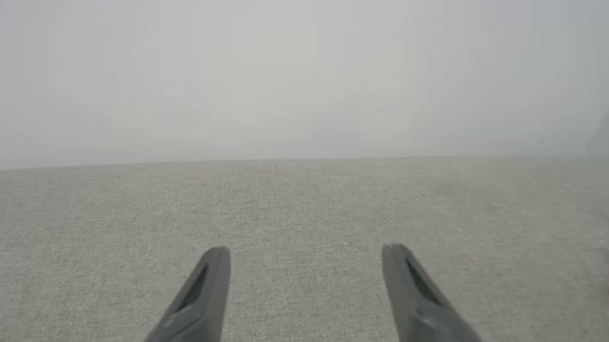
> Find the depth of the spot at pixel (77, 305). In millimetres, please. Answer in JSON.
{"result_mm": 215}
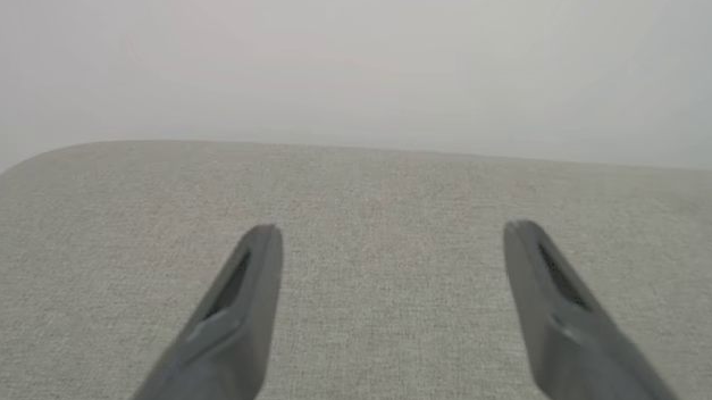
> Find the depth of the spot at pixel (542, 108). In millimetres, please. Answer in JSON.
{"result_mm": 656}
